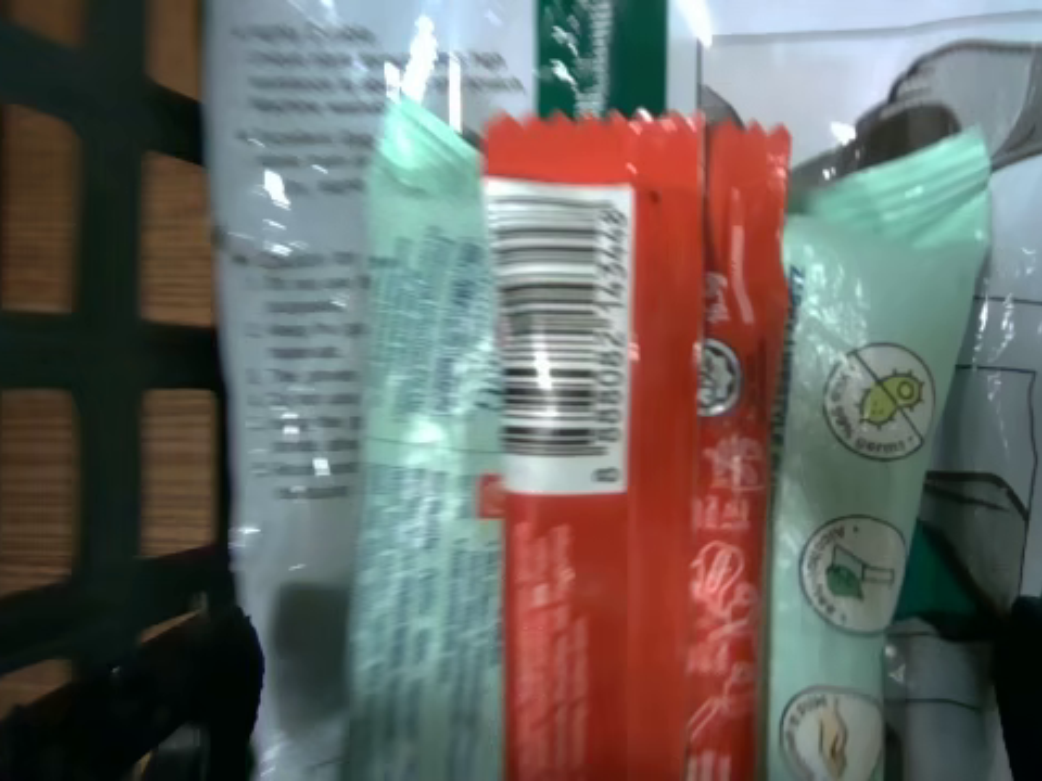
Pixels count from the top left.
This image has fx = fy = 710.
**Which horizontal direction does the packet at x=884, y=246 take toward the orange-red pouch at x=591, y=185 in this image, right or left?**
left

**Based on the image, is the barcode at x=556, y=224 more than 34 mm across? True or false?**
false

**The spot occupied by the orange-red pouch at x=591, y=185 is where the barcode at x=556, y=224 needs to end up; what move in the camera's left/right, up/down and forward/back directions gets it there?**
right by 4 mm / up by 4 mm / back by 1 mm

